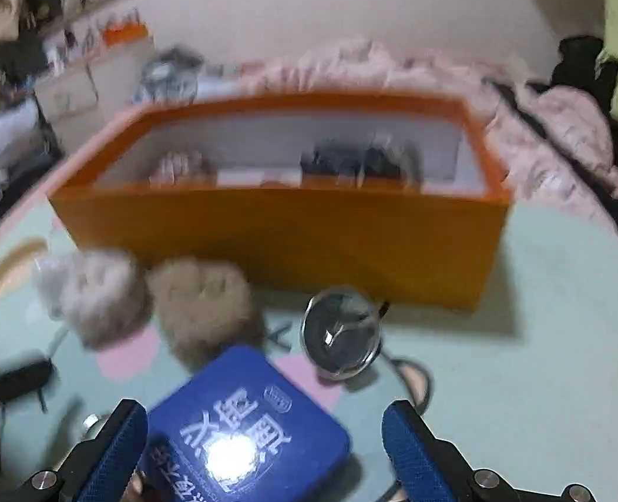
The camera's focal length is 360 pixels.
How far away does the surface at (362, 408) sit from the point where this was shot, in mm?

approximately 134 millimeters

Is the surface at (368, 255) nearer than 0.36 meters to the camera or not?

yep

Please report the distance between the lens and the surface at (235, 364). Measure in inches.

approximately 5.1 inches

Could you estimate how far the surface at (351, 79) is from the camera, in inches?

approximately 18.8 inches

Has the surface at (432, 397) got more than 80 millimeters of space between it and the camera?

yep

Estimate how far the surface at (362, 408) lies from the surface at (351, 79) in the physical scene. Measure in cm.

approximately 46.4 centimeters

